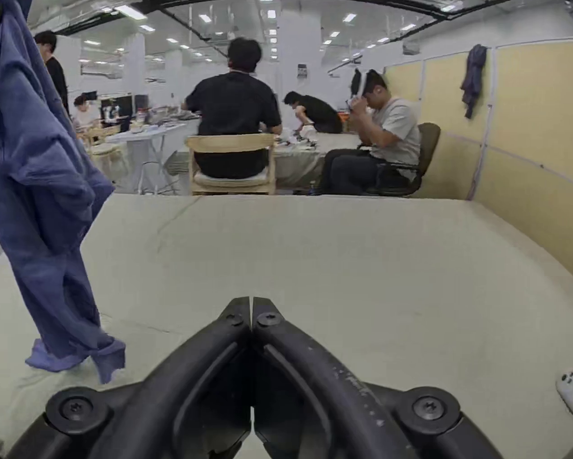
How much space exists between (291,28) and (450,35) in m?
5.15

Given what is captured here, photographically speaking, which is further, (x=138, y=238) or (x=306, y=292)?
(x=138, y=238)

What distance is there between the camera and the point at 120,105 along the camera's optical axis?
494.9cm

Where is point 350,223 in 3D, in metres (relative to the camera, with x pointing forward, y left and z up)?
(0.886, -0.225, 0.019)

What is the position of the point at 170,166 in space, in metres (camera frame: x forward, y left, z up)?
(1.935, 0.969, 0.508)

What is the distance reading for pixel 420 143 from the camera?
1.49 metres

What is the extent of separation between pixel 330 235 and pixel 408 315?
367 millimetres

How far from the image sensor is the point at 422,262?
672 mm

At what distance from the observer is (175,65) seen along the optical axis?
21.243ft

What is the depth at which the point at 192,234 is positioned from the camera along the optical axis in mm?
777

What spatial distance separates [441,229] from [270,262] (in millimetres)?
641

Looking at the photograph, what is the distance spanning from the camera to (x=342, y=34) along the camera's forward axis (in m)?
6.07

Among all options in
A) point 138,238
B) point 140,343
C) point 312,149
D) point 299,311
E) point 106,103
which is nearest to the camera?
point 140,343

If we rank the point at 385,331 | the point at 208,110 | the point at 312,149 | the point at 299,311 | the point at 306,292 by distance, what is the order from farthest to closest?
the point at 312,149 → the point at 208,110 → the point at 306,292 → the point at 299,311 → the point at 385,331

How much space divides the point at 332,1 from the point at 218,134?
6882 mm

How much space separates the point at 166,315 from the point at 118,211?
2.106ft

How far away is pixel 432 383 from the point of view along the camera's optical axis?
359 mm

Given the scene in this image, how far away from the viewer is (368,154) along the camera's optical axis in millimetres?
1662

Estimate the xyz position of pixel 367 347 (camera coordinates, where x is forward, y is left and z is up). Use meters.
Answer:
(0.444, -0.155, -0.225)

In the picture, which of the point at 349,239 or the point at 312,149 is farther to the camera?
the point at 312,149

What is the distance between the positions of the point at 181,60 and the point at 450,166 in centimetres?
825.0

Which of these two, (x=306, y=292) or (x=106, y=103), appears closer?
(x=306, y=292)

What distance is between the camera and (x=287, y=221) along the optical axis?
2.916ft
